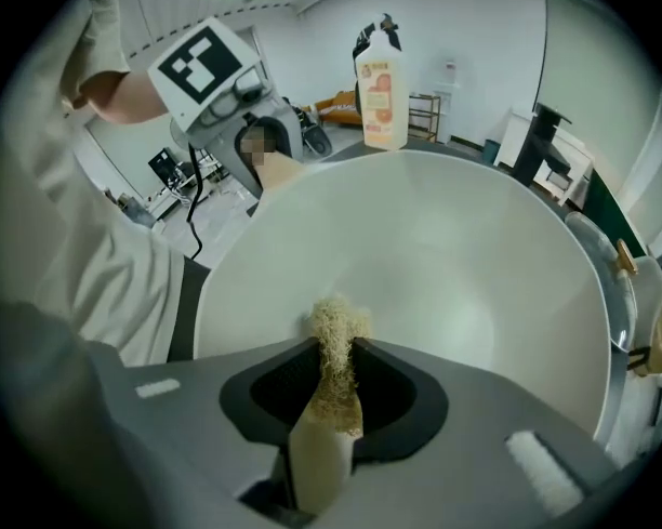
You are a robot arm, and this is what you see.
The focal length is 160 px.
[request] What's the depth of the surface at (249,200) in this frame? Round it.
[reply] around 193 cm
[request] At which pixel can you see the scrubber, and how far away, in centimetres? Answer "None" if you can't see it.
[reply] (335,346), 10 cm
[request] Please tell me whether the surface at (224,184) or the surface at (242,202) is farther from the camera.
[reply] the surface at (224,184)
